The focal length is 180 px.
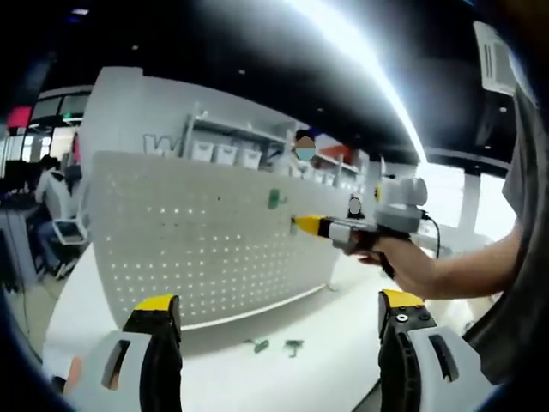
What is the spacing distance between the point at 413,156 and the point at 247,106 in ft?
15.027

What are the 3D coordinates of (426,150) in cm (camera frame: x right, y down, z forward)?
(383.6, -151.0, 329.9)

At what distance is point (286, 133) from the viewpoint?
2934mm

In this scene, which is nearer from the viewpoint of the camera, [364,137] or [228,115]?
[228,115]

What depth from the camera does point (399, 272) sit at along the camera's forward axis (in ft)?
0.600

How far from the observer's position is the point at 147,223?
24.9 cm

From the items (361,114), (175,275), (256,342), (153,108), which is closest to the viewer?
(175,275)

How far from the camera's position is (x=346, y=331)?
387mm

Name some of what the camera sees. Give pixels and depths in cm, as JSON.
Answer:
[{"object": "tabletop", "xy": [326, 334], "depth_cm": 38.1}]

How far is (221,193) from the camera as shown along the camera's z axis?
32.8 centimetres

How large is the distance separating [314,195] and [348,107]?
3107mm

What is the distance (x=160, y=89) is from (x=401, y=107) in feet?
12.059

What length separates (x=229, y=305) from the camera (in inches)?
15.25

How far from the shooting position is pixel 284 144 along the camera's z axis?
9.496 ft

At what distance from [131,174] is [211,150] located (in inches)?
81.66

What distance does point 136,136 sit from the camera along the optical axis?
73.58 inches

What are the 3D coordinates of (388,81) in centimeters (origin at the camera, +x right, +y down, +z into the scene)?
(141.9, -162.8, 156.4)

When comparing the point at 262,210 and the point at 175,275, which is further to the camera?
the point at 262,210
